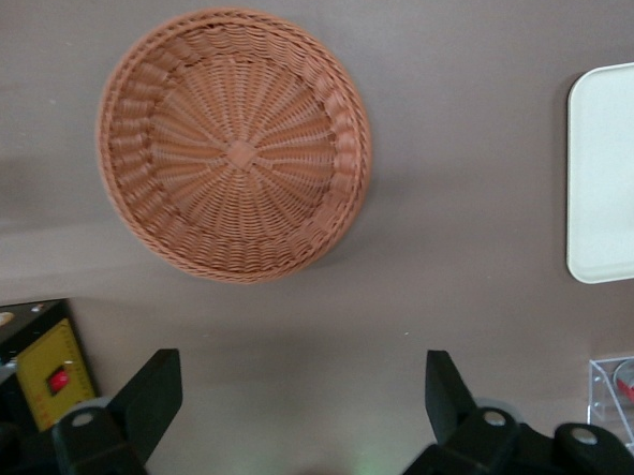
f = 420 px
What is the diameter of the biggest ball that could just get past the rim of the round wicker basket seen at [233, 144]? 10.8 inches
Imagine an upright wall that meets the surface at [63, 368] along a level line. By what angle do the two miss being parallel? 0°
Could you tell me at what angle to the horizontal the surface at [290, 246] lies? 53°
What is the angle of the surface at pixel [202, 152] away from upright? 88°
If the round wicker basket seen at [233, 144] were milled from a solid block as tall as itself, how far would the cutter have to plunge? 1.9 inches
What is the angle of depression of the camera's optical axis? 72°
